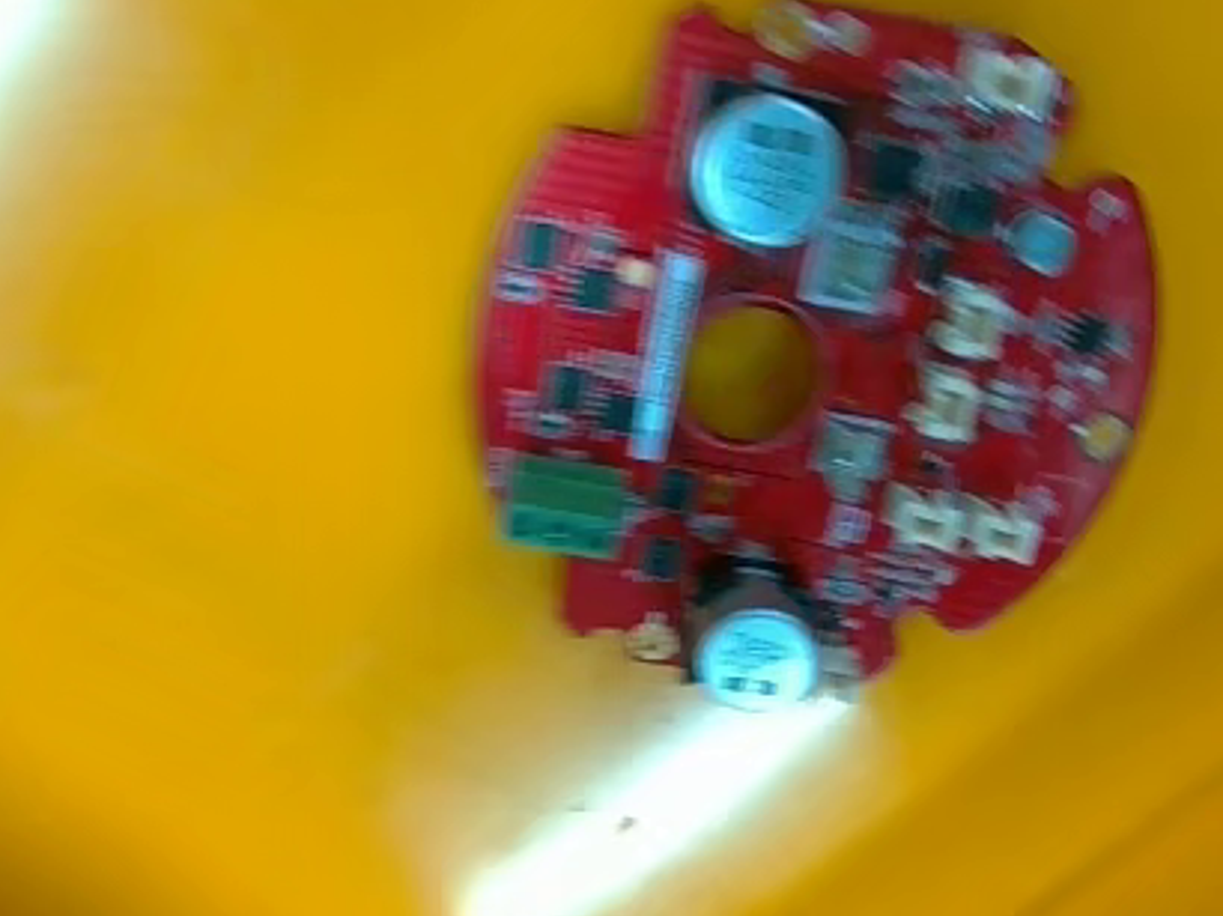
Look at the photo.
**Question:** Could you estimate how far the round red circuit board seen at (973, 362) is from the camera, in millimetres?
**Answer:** 154 mm

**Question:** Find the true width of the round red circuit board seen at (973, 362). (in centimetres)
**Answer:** 8.9 cm

